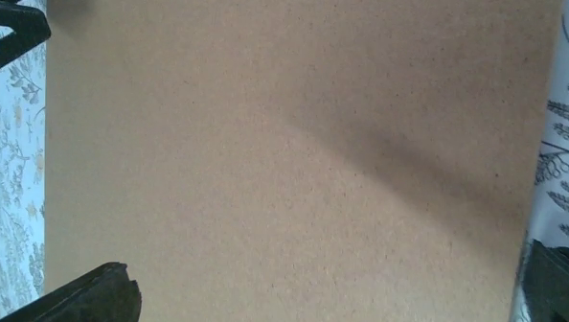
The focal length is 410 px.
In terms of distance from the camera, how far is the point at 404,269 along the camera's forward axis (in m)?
0.12

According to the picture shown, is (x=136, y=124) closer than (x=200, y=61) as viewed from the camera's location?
No

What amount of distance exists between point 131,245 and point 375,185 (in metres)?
0.16

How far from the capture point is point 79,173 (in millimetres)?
271

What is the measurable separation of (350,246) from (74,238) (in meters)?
0.22

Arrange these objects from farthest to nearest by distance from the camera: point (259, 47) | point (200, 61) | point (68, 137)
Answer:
point (68, 137), point (200, 61), point (259, 47)

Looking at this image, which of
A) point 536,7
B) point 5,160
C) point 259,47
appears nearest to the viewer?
point 536,7

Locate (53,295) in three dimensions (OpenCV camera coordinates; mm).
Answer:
(-42, 24, 80)

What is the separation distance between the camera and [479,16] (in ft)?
0.32

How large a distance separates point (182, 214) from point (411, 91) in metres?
0.12

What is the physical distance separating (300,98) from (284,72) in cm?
1.2

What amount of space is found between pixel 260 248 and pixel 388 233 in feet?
0.19

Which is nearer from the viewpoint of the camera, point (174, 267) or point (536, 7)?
point (536, 7)

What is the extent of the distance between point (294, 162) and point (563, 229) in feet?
0.27

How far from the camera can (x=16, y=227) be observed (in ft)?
1.21

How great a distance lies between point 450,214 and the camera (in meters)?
0.11

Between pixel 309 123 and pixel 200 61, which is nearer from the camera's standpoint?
pixel 309 123

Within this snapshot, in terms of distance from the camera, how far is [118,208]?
238 mm

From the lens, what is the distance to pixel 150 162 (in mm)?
210

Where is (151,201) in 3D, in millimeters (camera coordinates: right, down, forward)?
(-65, 20, 213)

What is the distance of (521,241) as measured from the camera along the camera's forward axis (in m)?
0.10

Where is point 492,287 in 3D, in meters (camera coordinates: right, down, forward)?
(0.053, 0.032, 0.101)

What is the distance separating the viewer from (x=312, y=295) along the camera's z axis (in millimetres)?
143
